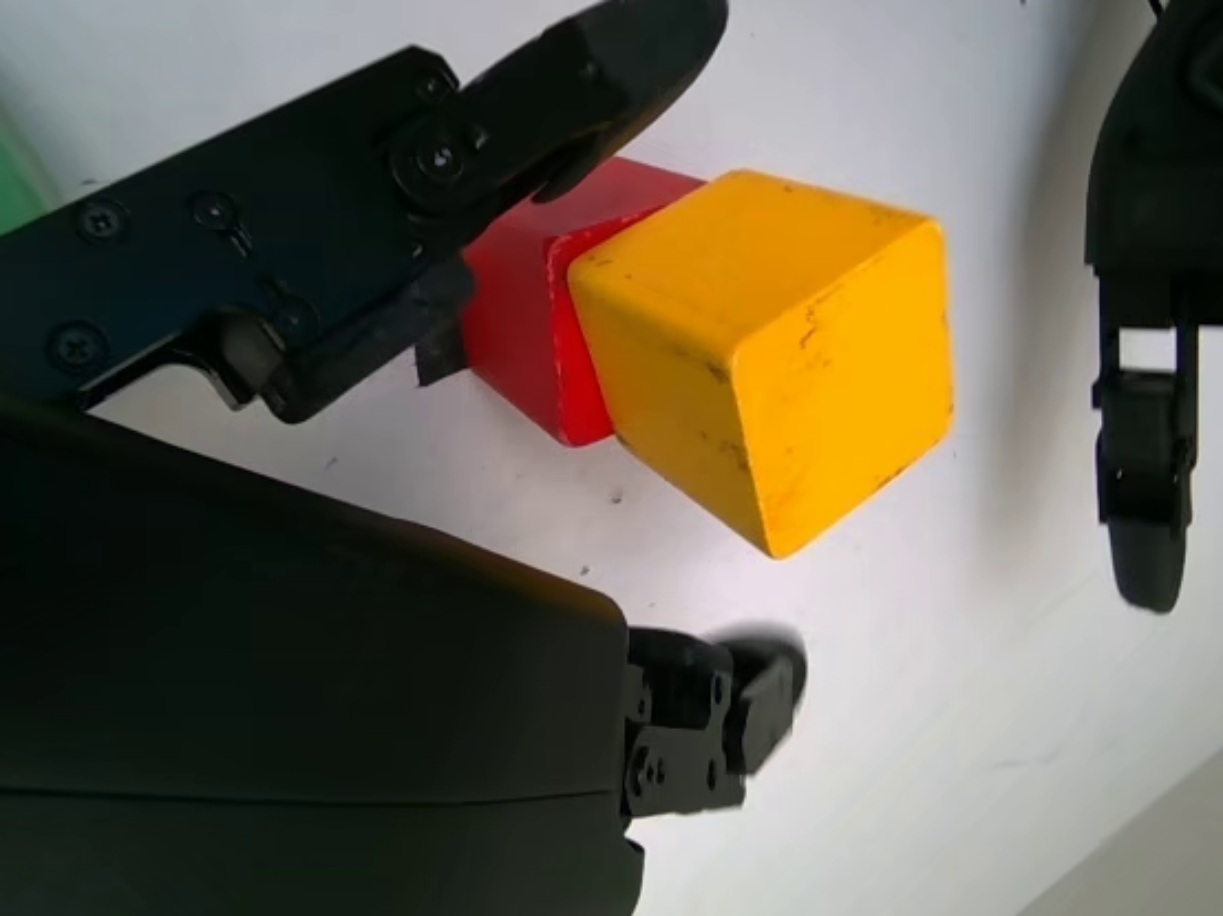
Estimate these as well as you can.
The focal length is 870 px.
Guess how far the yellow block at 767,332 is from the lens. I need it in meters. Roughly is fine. ~0.13 meters
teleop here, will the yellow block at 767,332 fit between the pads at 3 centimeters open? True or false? false
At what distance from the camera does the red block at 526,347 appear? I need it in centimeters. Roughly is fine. ~18 centimeters
